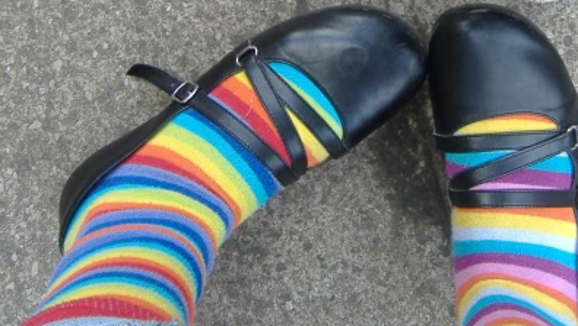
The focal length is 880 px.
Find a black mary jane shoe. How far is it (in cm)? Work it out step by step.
Position in the image: (308, 44)
Endpoints: (63, 187), (419, 41)
Size in pixels = sqrt((419 - 63)**2 + (187 - 41)**2) = 385 px
Physical size ~ 27.4 cm
Depth = focal length * physical size / size in pixels = 880 * 27.4 / 385 = 62.6 cm
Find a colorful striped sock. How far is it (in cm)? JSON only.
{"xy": [172, 212], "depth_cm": 59.9}
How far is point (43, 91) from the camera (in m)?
0.66
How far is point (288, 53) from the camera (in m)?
0.63
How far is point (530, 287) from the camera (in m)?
0.62
